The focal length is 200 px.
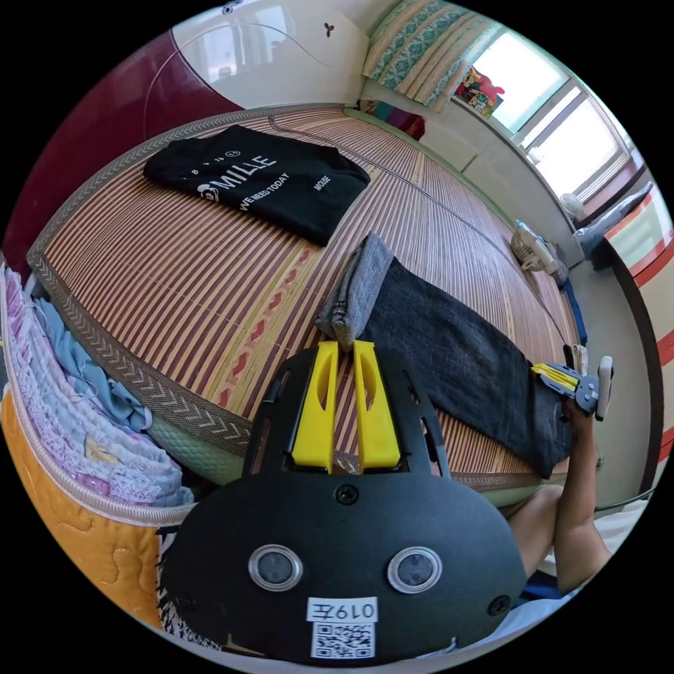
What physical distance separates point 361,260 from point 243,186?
1.112 ft

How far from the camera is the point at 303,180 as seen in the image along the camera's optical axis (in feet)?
1.296

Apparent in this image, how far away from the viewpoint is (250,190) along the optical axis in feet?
1.101

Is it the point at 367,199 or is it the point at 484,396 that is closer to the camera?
the point at 484,396

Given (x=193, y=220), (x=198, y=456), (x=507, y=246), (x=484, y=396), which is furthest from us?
(x=507, y=246)

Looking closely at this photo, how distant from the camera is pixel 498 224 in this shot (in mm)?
1111

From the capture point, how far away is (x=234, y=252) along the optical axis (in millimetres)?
297

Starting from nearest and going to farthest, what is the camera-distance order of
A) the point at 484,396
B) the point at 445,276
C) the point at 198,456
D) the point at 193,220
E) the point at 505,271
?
the point at 198,456
the point at 193,220
the point at 484,396
the point at 445,276
the point at 505,271

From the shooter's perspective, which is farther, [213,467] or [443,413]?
[443,413]

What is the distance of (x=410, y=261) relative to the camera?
1.462ft

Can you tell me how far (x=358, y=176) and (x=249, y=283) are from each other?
1.669ft

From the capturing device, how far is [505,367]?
440 mm

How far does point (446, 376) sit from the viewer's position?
1.173 ft

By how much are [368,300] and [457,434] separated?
0.329 metres

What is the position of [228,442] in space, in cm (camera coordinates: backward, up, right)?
(-21.0, -13.1, -14.5)

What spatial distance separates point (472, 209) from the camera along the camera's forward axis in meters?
0.903

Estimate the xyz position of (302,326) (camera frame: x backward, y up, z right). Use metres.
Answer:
(-0.302, 0.022, -0.060)

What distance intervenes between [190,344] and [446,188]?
1.377 meters

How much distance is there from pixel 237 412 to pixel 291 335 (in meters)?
0.132

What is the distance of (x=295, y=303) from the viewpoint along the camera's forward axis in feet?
1.013

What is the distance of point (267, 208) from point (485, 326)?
58.3cm

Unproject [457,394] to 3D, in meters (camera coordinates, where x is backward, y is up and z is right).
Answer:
(-0.356, -0.110, 0.237)

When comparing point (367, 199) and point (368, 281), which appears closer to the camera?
point (368, 281)
